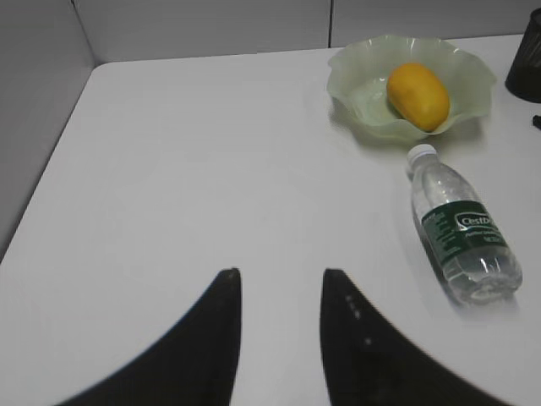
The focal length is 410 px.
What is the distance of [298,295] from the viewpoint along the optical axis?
1.268 ft

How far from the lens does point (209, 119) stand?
58.2 centimetres

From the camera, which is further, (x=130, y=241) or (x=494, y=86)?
(x=494, y=86)

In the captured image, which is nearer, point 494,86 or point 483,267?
point 483,267

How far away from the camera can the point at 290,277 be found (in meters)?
0.400

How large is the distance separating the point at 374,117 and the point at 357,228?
196mm

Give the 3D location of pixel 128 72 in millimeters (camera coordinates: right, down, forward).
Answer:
(-232, -188, 681)

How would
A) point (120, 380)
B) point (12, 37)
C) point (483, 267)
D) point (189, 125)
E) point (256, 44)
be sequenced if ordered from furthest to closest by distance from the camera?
point (256, 44) → point (189, 125) → point (12, 37) → point (483, 267) → point (120, 380)

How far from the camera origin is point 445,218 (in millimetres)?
373

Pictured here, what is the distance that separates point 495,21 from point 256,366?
0.666 meters

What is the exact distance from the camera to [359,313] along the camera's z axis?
91 mm

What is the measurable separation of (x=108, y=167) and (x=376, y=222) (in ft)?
1.084

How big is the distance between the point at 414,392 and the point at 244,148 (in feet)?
1.582

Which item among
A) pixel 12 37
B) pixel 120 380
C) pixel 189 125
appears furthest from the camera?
pixel 189 125

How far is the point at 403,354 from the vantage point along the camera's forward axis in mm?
76

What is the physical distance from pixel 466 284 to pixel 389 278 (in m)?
0.070

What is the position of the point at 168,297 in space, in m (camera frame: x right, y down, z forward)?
(-0.096, 0.103, 0.393)

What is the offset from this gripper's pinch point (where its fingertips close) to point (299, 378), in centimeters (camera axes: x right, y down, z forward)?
(2.1, 11.8, 21.6)

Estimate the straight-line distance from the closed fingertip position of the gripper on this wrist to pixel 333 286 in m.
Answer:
0.023

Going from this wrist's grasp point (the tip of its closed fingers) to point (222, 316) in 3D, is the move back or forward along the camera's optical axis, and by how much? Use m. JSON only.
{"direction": "back", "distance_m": 0.030}

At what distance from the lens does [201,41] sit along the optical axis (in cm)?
68.9

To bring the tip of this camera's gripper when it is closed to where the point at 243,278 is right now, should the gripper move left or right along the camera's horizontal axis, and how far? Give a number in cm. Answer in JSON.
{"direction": "left", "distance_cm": 2.9}

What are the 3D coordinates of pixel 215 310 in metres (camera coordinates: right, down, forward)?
(-0.012, 0.027, 0.091)

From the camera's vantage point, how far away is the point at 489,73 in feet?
1.748

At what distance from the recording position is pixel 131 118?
0.592m

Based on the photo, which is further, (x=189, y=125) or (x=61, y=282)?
(x=189, y=125)

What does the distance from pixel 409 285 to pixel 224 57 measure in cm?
48.4
